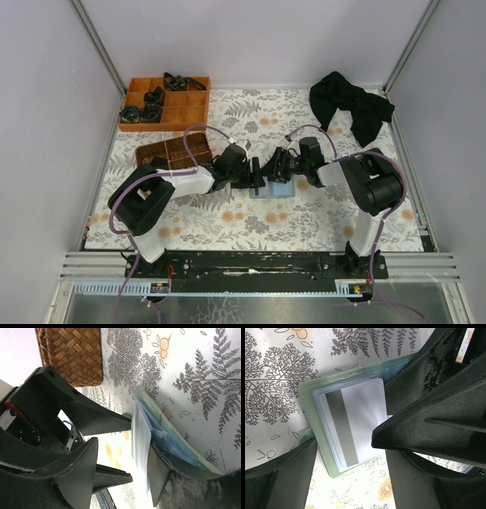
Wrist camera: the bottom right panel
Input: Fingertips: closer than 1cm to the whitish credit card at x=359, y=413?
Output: No
